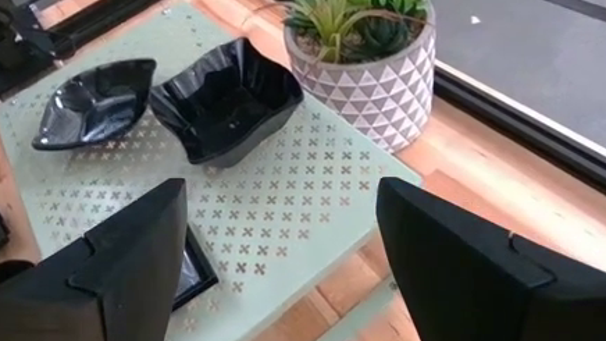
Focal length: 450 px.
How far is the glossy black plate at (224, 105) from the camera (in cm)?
30.5
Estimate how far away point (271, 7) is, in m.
0.653
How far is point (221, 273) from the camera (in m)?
0.257
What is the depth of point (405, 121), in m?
0.409
